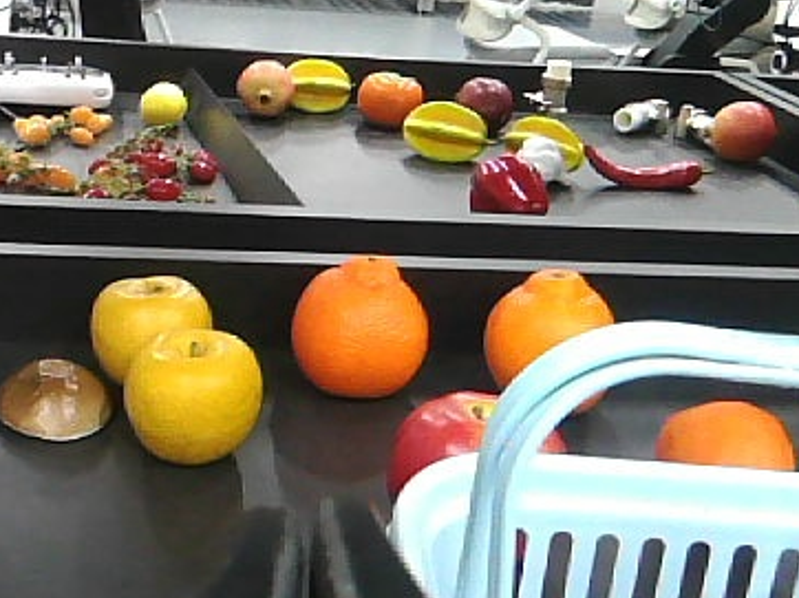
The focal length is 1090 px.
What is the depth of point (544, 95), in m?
1.503
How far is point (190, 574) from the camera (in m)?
0.569
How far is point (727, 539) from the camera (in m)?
0.393
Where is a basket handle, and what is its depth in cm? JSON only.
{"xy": [621, 351], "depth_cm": 24.5}
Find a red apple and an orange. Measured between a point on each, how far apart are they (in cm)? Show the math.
Red apple: pixel (742, 131), depth ≈ 139.4 cm
Orange: pixel (360, 334), depth ≈ 72.5 cm
Difference across the image ≈ 57.2 cm
Depth difference = 139.4 − 72.5 = 66.9 cm
Total distance = √(difference across the image² + depth difference²) = √(57.2² + 66.9²) = 88.0 cm
